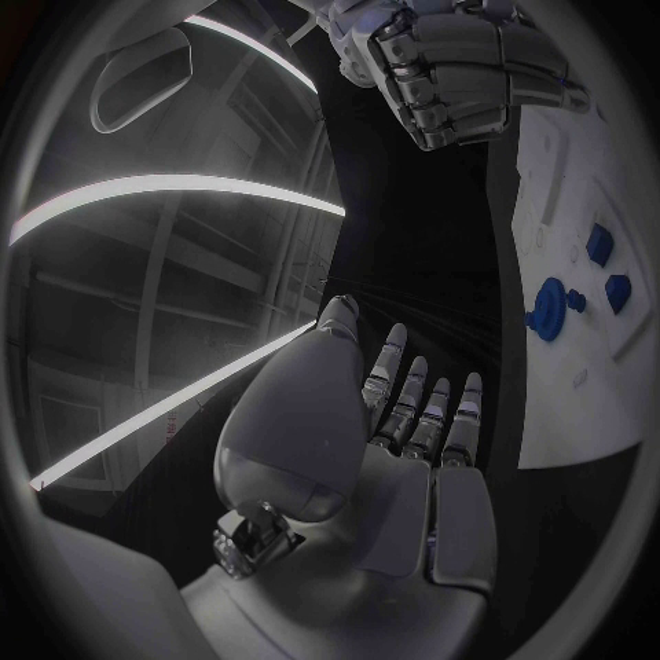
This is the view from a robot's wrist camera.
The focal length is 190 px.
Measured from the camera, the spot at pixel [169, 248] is 1466mm away.
